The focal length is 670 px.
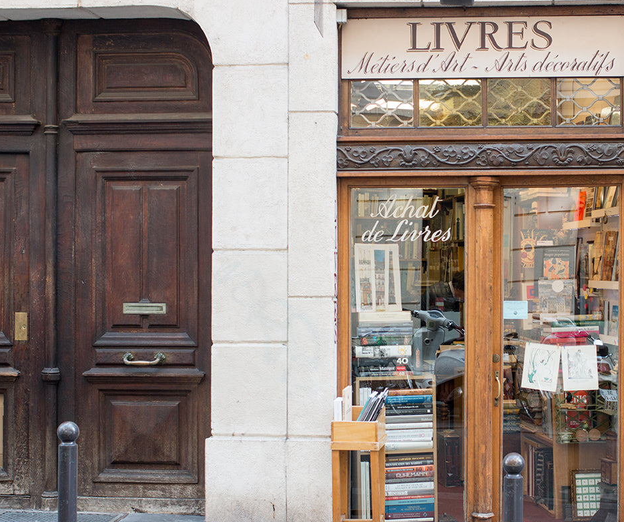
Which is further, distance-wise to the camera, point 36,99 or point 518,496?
point 36,99

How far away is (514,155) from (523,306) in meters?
1.12

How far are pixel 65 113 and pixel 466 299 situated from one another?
3.49 m

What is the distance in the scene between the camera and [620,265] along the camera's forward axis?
15.8 feet

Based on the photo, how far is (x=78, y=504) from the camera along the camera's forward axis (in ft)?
17.6

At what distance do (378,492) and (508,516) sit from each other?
136 centimetres

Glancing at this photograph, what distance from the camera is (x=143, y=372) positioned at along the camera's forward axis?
5.33 meters

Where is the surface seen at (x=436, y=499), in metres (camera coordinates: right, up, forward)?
(0.92, -1.76, 4.91)

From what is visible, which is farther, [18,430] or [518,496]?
[18,430]

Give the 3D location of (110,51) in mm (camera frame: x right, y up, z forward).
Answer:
(-1621, 1684, 5459)

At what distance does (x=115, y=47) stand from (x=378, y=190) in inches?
96.1

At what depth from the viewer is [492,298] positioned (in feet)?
16.1

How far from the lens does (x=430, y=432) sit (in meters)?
4.98

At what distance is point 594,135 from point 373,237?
175 cm

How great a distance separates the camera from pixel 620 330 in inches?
188

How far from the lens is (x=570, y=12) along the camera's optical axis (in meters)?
4.87

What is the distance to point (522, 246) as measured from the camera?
4965mm

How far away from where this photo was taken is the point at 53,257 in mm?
5398

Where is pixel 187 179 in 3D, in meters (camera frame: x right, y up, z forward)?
(-0.99, 0.65, 5.40)

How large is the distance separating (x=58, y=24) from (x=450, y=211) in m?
3.42
